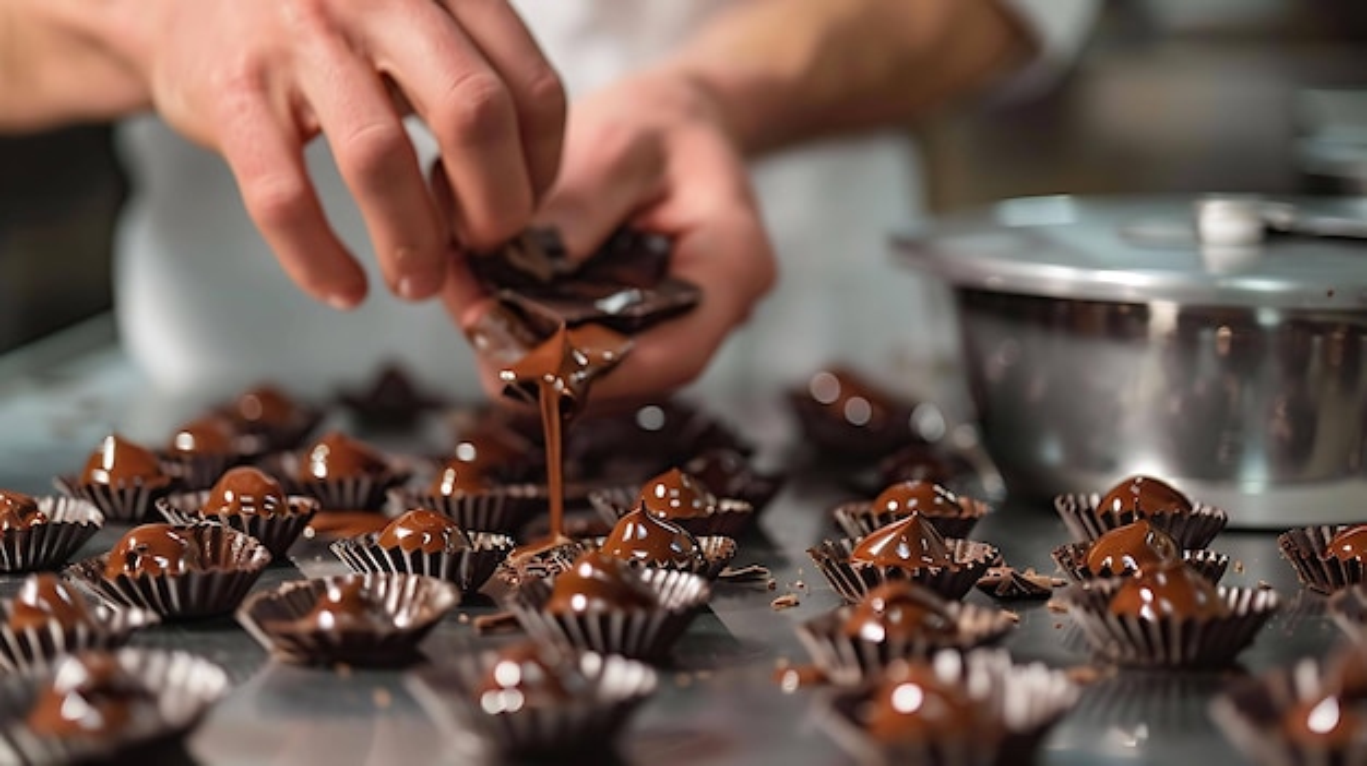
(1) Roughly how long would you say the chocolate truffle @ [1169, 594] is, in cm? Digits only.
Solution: 2.4
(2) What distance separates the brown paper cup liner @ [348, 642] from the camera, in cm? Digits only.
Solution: 61.3
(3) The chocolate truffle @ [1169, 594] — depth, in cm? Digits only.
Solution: 61.6
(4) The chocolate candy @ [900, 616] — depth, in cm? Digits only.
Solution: 60.1
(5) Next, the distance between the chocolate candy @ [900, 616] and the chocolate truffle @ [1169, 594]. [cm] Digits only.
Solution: 5.9
